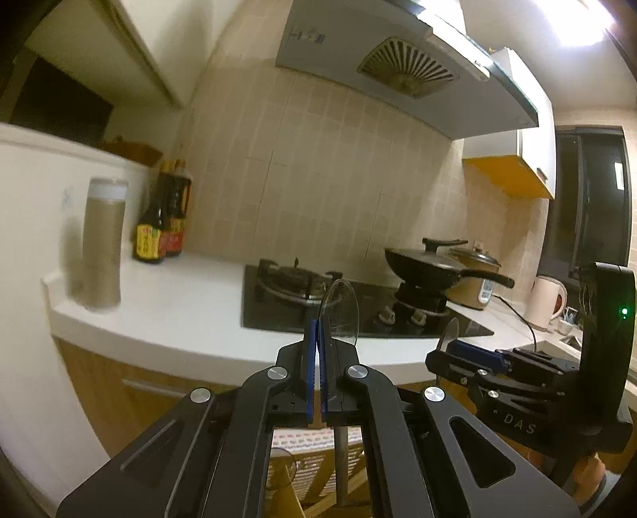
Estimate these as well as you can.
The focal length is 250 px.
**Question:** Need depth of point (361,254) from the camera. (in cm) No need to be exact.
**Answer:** 98 centimeters

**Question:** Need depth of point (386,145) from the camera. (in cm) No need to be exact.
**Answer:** 90 centimeters

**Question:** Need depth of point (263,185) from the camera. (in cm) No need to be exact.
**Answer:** 82 centimeters

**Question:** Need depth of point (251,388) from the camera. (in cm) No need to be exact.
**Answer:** 7 centimeters

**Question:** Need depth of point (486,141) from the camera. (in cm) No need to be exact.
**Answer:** 86 centimeters

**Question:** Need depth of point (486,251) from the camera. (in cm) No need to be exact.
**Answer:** 120 centimeters

